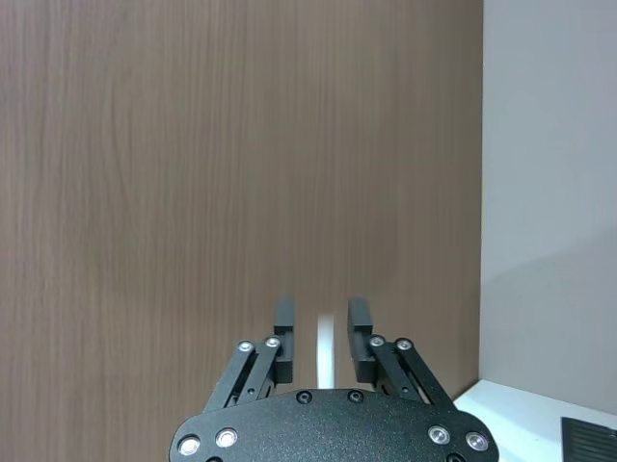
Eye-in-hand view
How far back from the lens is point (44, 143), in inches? 8.2 inches.
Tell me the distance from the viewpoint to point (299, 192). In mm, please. 354 millimetres.
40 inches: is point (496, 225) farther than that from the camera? No.
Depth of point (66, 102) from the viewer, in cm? 21.6 centimetres.
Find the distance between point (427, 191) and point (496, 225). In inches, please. 8.2 inches.
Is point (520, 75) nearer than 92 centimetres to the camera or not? Yes.
